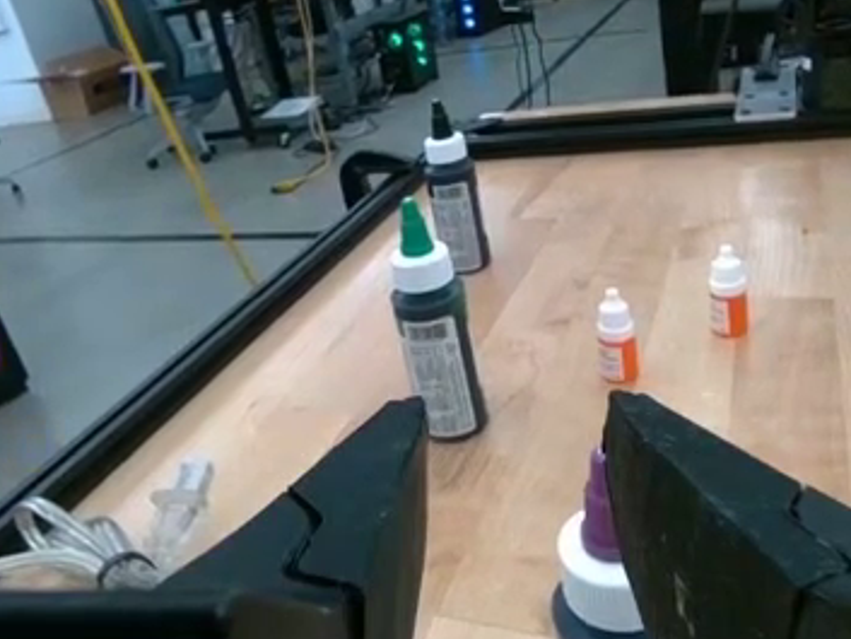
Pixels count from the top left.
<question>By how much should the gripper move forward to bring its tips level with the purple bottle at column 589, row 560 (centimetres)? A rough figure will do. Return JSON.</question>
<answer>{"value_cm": 8}</answer>
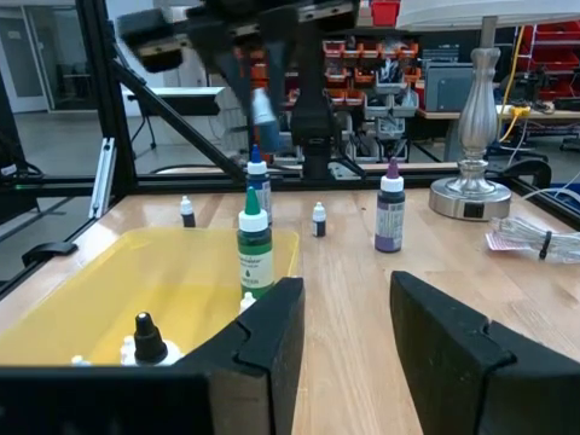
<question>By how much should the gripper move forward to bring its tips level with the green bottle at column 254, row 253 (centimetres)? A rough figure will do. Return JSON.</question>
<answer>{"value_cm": 24}</answer>
